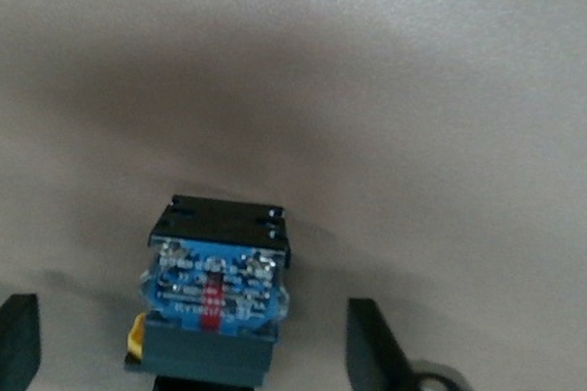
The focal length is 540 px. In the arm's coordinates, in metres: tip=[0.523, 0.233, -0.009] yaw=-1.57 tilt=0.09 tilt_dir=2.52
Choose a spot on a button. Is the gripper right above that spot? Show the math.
Button: at (210, 302)
Spot straight below the gripper: (198, 312)
Error right in the picture ≈ 0.007 m
Error up in the picture ≈ 0.022 m
Picture right, in the arm's axes = (cos(yaw), sin(yaw)) = (cos(-1.57), sin(-1.57)) = (0.001, -1.000)
Picture up, in the arm's axes = (-sin(yaw), cos(yaw)) = (1.000, 0.001)
Move = error right × picture right + error up × picture up = 0.007 × (0.001, -1.000) + 0.022 × (1.000, 0.001) = (0.022, -0.007) m
Goal = tip + move = (0.523, 0.233) + (0.022, -0.007) = (0.545, 0.226) m
Length of the move = √(0.022² + (-0.007)²) = 0.023 m
Lined up (within 0.02 m)? 0.023 ≥ 0.02, so no
